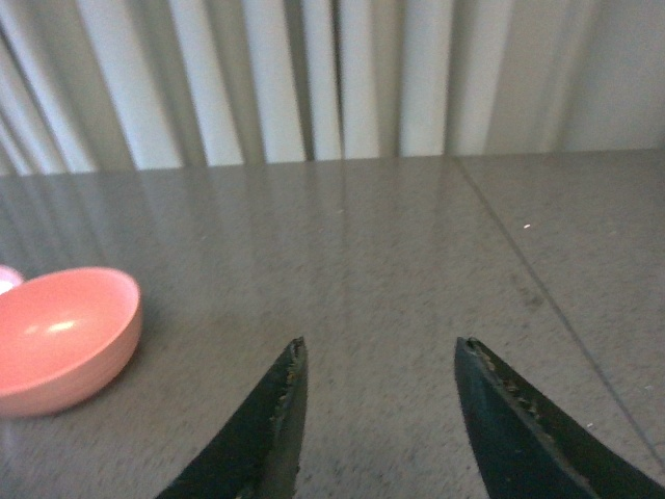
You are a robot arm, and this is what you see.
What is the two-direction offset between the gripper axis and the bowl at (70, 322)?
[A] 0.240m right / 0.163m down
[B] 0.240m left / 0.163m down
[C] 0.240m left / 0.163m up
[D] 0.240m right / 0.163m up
B

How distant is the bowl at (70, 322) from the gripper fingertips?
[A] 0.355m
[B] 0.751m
A

